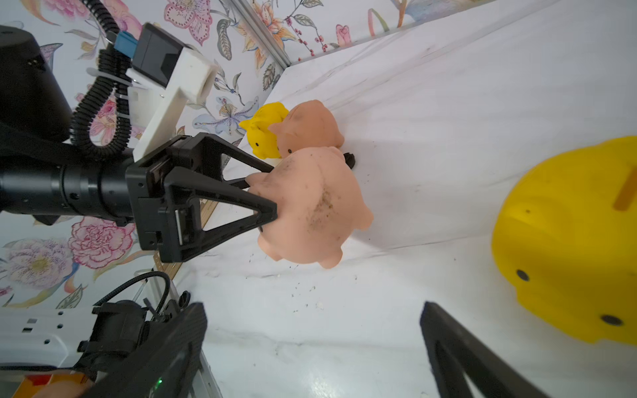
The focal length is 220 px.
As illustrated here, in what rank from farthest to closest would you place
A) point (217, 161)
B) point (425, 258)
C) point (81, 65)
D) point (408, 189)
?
point (81, 65)
point (408, 189)
point (425, 258)
point (217, 161)

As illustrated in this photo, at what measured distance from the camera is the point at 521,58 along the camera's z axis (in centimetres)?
28.8

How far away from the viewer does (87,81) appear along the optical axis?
51.6 centimetres

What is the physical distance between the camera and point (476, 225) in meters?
0.237

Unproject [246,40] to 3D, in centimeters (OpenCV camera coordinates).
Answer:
(-21.4, -46.2, 73.5)

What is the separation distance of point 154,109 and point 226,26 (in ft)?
2.250

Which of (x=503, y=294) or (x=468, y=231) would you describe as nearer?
(x=503, y=294)

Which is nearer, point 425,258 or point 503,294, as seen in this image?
point 503,294

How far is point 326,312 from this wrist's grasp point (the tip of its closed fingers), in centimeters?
21.9

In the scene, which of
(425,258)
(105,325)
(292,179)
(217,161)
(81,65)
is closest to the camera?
(292,179)

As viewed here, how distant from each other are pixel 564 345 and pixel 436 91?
0.310m

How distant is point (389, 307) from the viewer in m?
0.250

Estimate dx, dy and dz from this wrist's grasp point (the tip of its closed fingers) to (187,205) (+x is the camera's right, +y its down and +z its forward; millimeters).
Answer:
(-85, -42, 57)

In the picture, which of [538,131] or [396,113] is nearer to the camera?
[538,131]

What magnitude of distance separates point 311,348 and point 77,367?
0.315 metres

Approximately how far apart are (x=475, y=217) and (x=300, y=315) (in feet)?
0.807

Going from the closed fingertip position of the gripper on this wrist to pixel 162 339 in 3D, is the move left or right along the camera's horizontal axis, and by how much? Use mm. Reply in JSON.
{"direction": "left", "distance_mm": 49}

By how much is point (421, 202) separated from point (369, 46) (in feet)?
1.292

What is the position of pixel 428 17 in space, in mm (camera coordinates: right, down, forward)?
(244, -333, 459)

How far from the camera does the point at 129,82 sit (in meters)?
0.162

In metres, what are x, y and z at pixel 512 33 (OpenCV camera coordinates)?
(0.283, -0.206, 0.312)

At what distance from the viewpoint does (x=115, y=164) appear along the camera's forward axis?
0.560ft

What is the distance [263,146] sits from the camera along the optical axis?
0.460 metres

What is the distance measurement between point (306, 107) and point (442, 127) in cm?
20.7

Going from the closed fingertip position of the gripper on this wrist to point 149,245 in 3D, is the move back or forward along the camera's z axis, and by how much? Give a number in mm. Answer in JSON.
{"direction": "forward", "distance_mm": 62}

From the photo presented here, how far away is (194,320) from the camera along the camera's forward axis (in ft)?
0.293

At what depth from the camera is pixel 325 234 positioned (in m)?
0.195
